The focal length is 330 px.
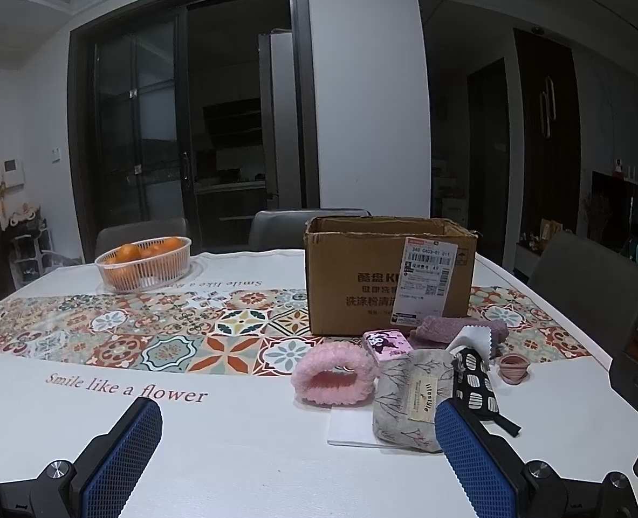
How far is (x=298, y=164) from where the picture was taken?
174.3 centimetres

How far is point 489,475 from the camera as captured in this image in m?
0.064

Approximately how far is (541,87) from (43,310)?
10.937 ft

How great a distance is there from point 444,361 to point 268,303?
1.182ft

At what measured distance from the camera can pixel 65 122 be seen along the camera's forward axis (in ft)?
5.072

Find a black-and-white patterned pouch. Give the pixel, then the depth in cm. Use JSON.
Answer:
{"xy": [475, 387], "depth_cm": 29.8}

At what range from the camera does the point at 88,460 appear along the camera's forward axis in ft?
0.187

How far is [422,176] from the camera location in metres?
1.646

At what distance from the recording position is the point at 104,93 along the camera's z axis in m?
1.616

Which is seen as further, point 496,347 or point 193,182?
point 193,182

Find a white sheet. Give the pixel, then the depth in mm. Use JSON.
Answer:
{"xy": [351, 430], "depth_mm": 285}

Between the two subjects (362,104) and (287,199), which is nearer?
(362,104)

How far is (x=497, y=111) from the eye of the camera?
2.649 meters

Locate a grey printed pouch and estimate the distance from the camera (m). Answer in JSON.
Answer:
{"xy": [410, 403], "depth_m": 0.276}

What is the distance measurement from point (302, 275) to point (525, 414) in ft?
1.755

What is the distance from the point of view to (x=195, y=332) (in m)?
0.488

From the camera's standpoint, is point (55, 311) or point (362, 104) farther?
point (362, 104)

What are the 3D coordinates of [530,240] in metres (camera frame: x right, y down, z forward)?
(1.711, -0.206, 2.301)

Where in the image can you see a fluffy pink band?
[335, 381]

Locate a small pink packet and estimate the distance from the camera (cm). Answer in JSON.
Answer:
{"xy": [386, 344], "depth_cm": 39.3}

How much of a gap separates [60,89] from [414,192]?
230.7cm

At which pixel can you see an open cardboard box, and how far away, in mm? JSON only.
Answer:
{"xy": [389, 274], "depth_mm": 430}

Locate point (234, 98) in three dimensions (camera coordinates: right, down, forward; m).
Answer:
(-0.918, -1.859, 3.385)
